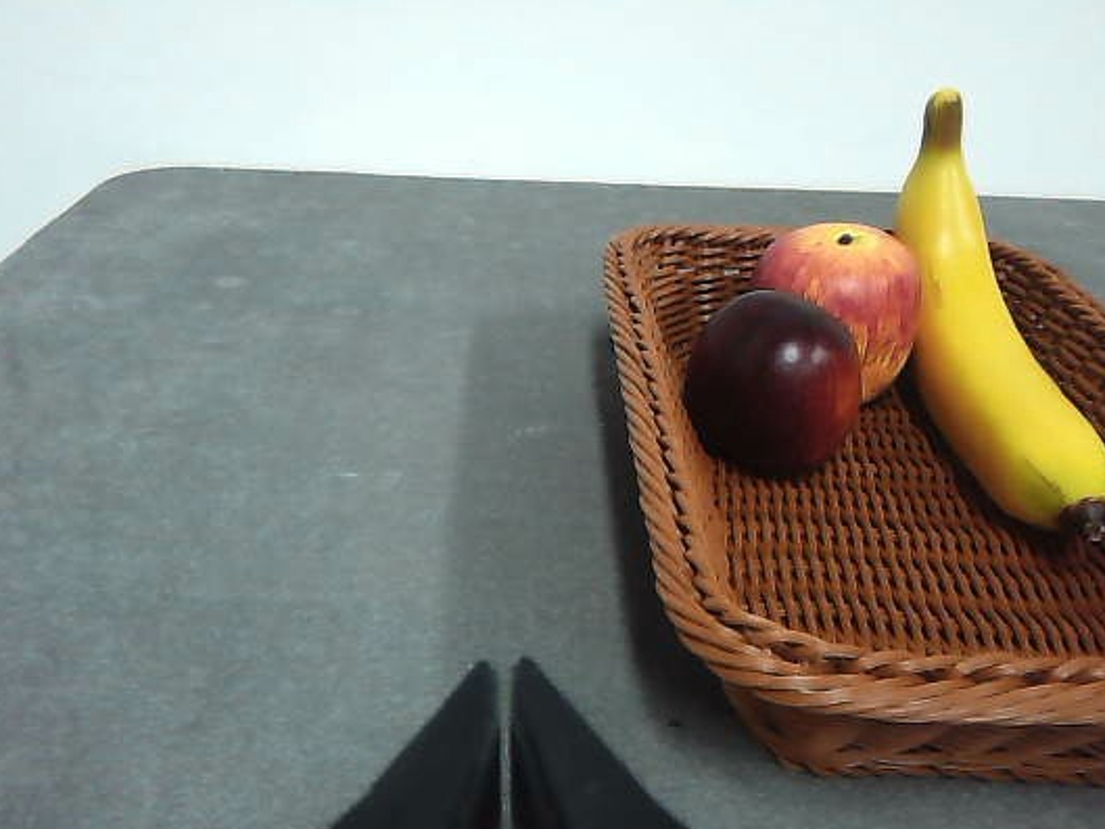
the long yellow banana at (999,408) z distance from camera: 338 mm
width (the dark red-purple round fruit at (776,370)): 62 mm
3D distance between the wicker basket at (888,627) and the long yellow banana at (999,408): 102 mm
